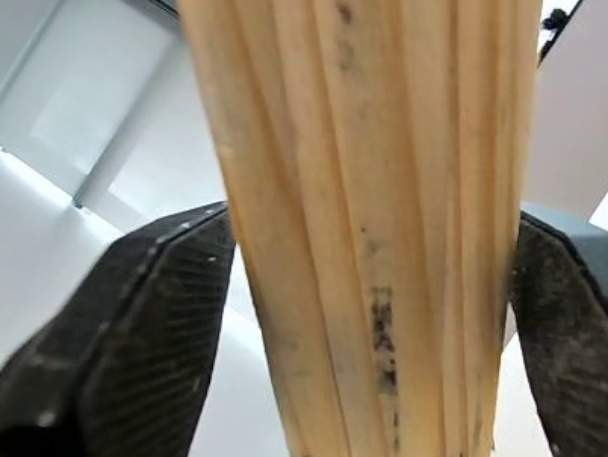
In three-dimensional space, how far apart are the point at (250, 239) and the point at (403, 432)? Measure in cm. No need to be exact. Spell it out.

five centimetres

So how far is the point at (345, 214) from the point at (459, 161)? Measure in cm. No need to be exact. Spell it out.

two centimetres

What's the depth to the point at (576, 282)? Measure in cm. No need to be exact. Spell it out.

six centimetres

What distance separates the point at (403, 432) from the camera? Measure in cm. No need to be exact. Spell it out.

nine centimetres

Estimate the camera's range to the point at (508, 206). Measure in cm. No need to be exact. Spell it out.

seven centimetres

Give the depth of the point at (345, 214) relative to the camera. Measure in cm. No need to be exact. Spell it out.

seven centimetres

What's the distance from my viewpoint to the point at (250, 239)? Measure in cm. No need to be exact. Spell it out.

seven centimetres

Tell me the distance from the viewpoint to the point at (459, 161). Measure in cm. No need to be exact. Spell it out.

six centimetres

